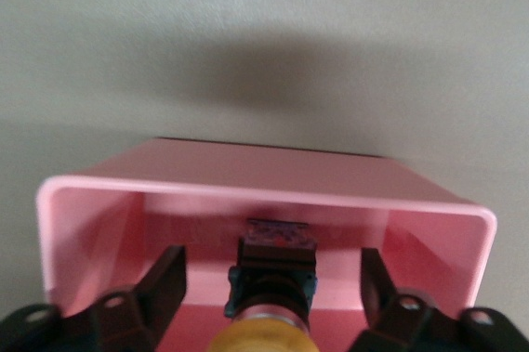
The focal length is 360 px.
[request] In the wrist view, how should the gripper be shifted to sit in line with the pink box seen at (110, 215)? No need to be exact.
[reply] left 65 mm; up 28 mm
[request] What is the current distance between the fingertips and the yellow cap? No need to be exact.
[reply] 51 mm
